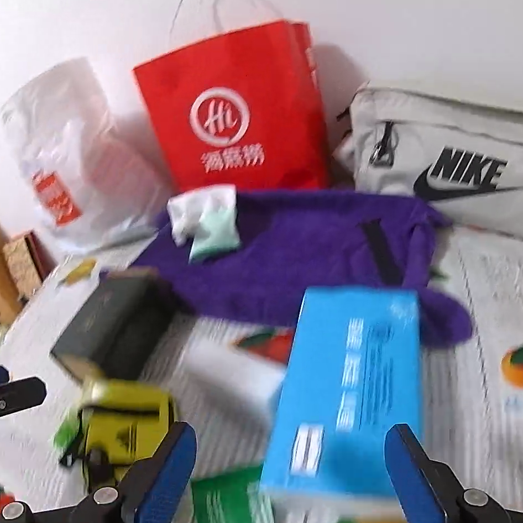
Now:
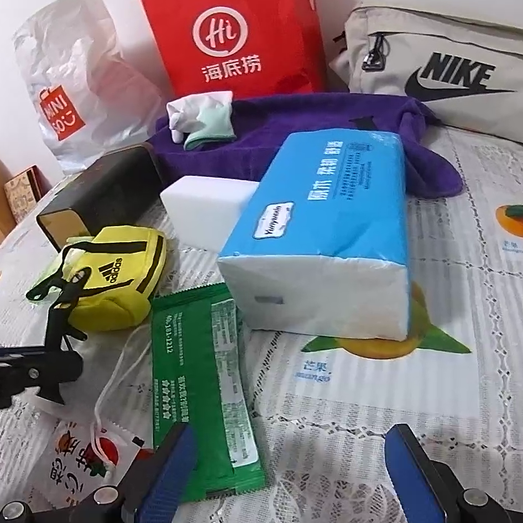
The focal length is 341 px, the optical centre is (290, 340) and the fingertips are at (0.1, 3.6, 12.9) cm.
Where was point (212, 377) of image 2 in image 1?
out of view
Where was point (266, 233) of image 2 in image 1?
[301, 469]
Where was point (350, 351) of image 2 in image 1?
out of view
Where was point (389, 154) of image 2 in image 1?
[409, 344]
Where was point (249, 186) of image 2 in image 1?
[274, 372]
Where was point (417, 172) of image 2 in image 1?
[429, 319]
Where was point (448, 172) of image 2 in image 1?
[458, 316]
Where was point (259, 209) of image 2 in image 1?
[291, 430]
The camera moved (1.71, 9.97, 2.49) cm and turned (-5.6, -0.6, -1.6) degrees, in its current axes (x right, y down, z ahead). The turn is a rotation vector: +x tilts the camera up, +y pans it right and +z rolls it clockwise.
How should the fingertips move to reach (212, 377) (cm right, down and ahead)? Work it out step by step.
Same point in image 1: out of view, so can't triangulate
Depth ~ 17.2 cm
Right of the camera = (x - centre x) * depth / focal length = (212 - 290) * 17.2 / 341 = -3.9 cm
Down from the camera = (y - centre y) * depth / focal length = (377 - 340) * 17.2 / 341 = 1.9 cm
From the fingertips = (right, down, depth) - fingertips = (-3.9, 1.9, 17.2) - (0.1, 3.6, 12.9) = (-4.0, -1.7, 4.3) cm
Is that point where the fingertips would close? no
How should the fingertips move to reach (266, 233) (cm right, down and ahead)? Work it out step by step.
Same point in image 1: (301, 469)
Lens distortion: small
Corrected for the turn = (301, 469) rotated by (5.6, 0.6, 1.6) degrees = (301, 432)
Shift in y = 432 - 233 = 199 px
Pixels from centre = 432 - 340 = 92 px
Depth = (focal length * move down - pixels from centre * move ahead) / shift = (341 * 9.97 - 92 * 2.49) / 199 = (3399.77 - 229.08) / 199 = 3170.69 / 199 = 15.9 cm
Right of the camera ~ -1.2 cm
Down from the camera ~ -5.2 cm
From the fingertips = (right, down, depth) - fingertips = (-1.2, -5.2, 15.9) - (0.1, 3.6, 12.9) = (-1.3, -8.8, 3.0) cm
Is that point where the fingertips would close? no
